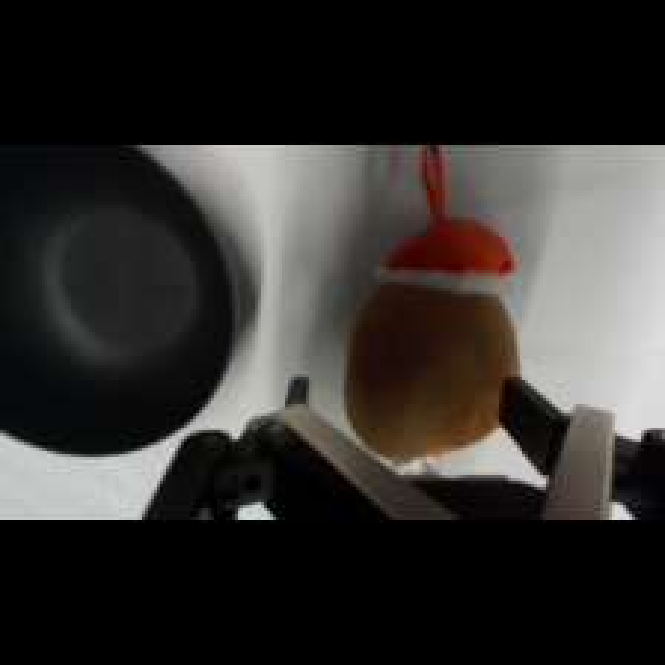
Please compute the straight-line distance between pixel (363, 233) and pixel (262, 200). [inches]
Answer: about 2.5 inches
what is distance of pixel (286, 316) to the camera
[inches]
Answer: about 9.4 inches
Along the viewing direction, how far away is pixel (262, 200)? [inches]
Answer: about 8.6 inches
